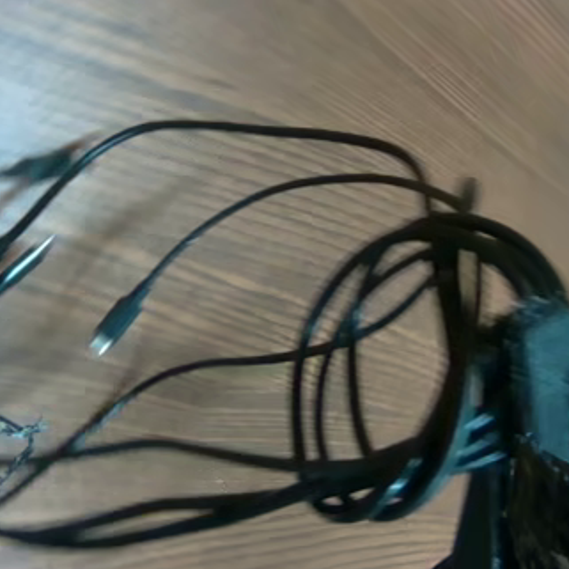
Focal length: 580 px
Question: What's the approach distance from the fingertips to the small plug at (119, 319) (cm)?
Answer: 22.8 centimeters

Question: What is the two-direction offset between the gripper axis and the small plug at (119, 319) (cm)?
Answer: 8.3 centimeters left, then 10.8 centimeters down

